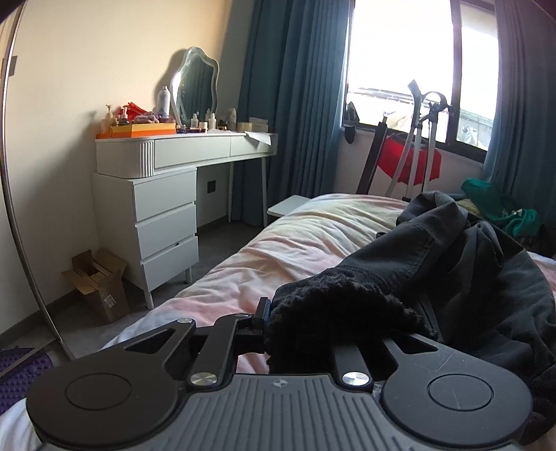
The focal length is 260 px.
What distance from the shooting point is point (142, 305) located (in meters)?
1.102

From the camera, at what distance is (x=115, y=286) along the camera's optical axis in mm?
942

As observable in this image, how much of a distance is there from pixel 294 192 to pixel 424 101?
1128mm

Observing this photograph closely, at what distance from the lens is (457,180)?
4.743ft

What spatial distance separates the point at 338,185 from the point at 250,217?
738 mm

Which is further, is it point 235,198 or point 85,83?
point 235,198

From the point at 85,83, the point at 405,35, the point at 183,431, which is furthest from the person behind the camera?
the point at 405,35

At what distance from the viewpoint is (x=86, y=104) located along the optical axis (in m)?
0.791

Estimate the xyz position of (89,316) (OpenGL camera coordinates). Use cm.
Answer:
(-92.7, -36.2, -97.1)

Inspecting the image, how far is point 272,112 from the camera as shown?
174.7 cm

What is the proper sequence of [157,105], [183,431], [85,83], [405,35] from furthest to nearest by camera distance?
[405,35], [157,105], [85,83], [183,431]

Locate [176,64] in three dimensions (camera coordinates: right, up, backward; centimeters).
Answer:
(-60.9, 103.2, -115.7)

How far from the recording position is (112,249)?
3.456ft

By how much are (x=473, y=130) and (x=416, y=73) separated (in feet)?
1.920

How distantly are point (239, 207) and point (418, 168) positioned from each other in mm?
1349

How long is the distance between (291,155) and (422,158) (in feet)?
3.069

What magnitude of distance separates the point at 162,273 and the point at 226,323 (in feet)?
3.634

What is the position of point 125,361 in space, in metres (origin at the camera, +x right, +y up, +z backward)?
(-0.046, -0.035, -0.061)

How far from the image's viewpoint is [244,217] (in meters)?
2.074

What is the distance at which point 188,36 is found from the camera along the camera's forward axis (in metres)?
1.132

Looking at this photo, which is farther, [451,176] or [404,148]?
[451,176]

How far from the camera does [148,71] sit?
102.3 centimetres

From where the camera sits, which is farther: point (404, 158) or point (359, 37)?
point (359, 37)
